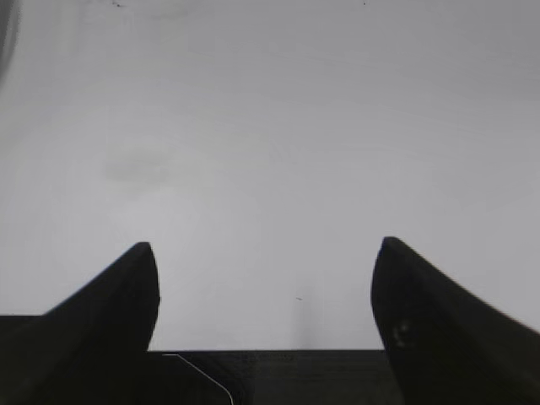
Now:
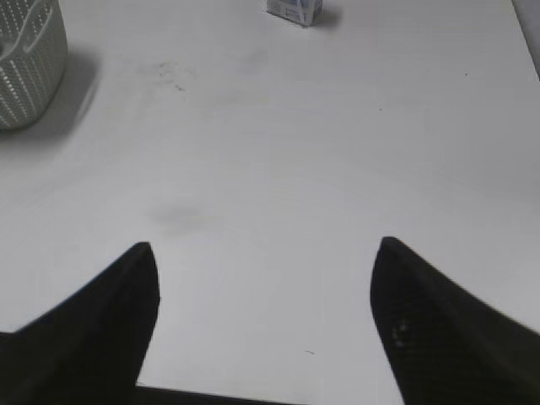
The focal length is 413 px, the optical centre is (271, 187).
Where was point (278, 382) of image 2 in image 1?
[266, 333]
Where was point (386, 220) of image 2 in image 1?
[371, 146]
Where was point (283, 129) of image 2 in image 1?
[245, 44]
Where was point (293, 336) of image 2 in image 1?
[278, 285]
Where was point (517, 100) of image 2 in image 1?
out of view
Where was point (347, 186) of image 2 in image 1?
[325, 110]
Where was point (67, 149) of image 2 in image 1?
out of view
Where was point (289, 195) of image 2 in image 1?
[261, 128]
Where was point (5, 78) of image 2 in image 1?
out of view
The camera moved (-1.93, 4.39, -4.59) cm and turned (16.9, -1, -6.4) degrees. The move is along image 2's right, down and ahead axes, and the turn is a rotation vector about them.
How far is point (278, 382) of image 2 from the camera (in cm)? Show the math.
In image 1: (266, 333)
Lens distortion: small
Corrected for the turn = (266, 333) rotated by (-16.9, 1, 6.4) degrees = (246, 489)
Disparity in y = 489 - 382 = 107 px
Pixels from centre = 489 - 187 = 302 px
Depth = (focal length * move down - pixels from centre * move ahead) / disparity = (413 * 4.39 - 302 * (-4.59)) / 107 = (1813.07 - (-1386.18)) / 107 = 3199.25 / 107 = 29.9 cm
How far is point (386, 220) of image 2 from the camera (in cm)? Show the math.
In image 1: (371, 146)
Lens distortion: small
Corrected for the turn = (371, 146) rotated by (-16.9, 1, 6.4) degrees = (378, 281)
Disparity in y = 281 - 220 = 61 px
Pixels from centre = 281 - 187 = 94 px
Depth = (focal length * move down - pixels from centre * move ahead) / disparity = (413 * 4.39 - 94 * (-4.59)) / 61 = (1813.07 - (-431.46)) / 61 = 2244.53 / 61 = 36.8 cm
